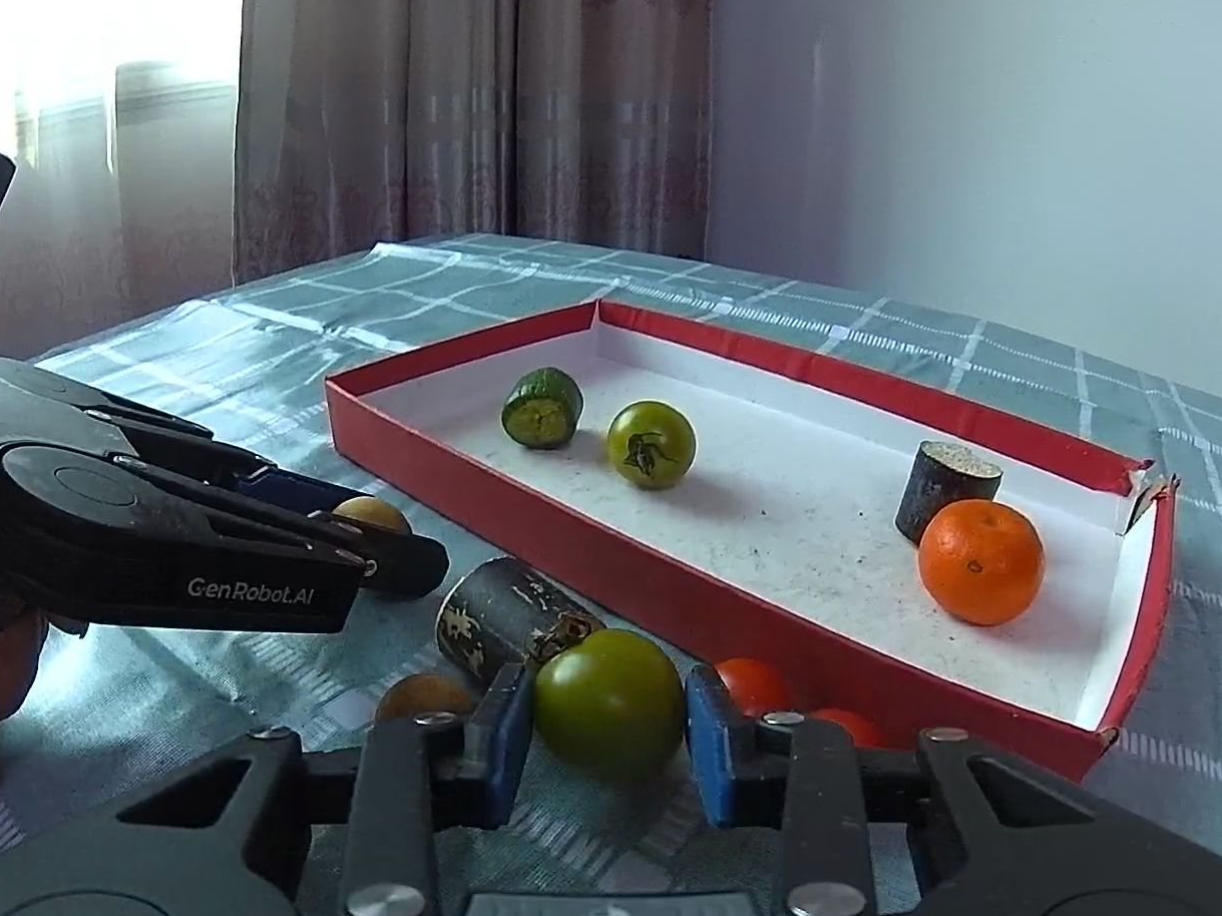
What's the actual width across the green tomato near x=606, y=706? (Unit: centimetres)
Around 2.8 cm, I'd say.

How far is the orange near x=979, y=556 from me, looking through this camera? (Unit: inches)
It's roughly 8.5 in from the lens.

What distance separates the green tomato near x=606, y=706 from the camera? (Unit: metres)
Roughly 0.134 m.

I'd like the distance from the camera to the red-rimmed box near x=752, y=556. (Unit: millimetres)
It's about 264 mm away.

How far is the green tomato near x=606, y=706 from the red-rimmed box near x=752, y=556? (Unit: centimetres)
approx 14.1 cm

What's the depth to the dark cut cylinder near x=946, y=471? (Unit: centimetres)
25.5 cm.

